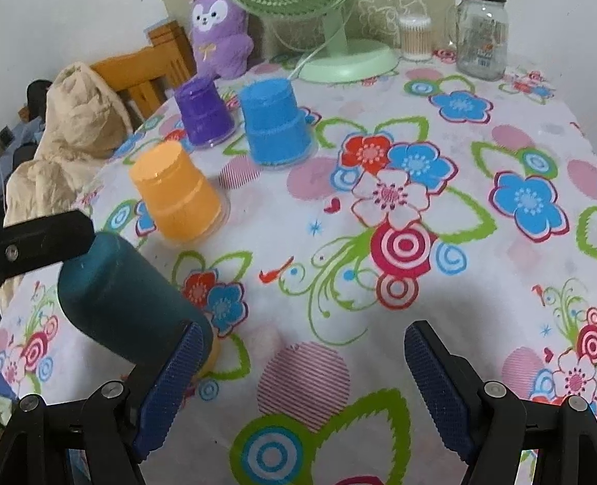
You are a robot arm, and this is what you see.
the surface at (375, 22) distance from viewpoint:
472 mm
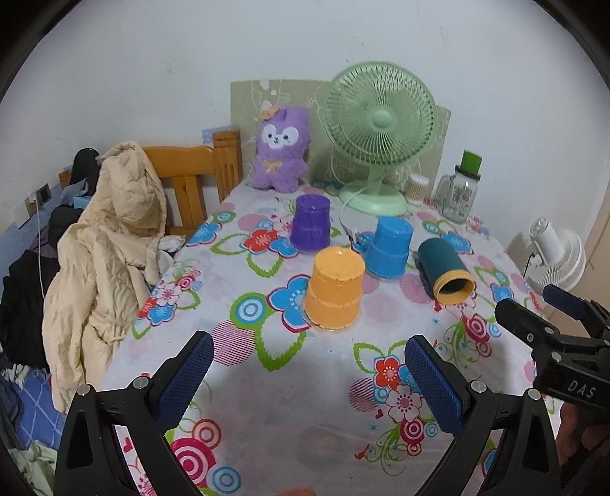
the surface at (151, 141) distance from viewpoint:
552 mm
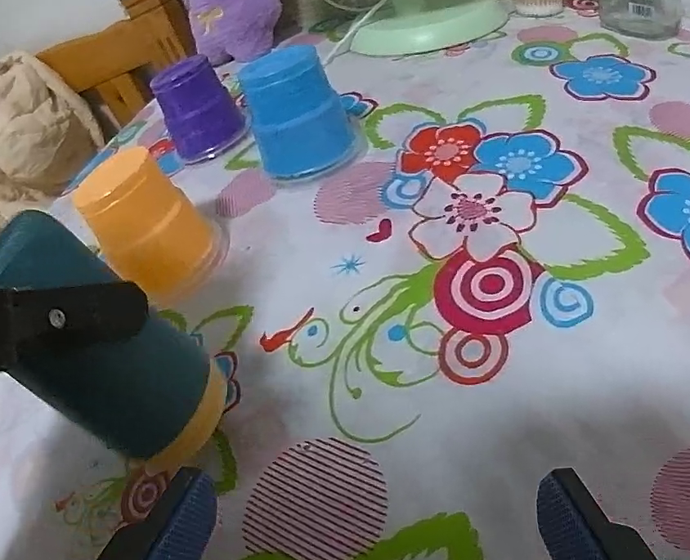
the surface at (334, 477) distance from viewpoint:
184 mm
